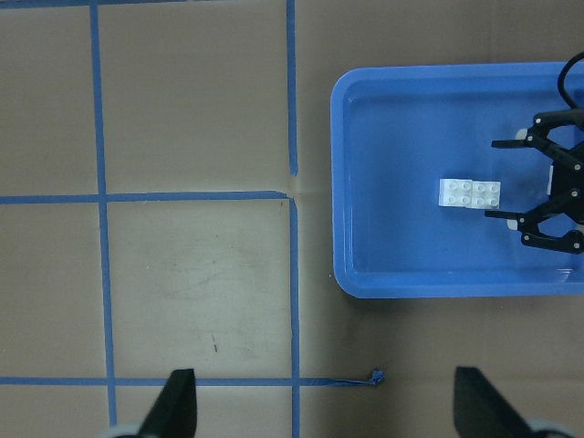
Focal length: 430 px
The estimated depth of the point at (x=17, y=214) from the camera is 517 millimetres.
The range from the camera to the point at (x=298, y=202) is 504 millimetres.
A string stretched from the point at (x=379, y=83) to the point at (x=53, y=50) would measure 376 millimetres.
The range from the camera to the point at (x=379, y=83) is 463 millimetres.
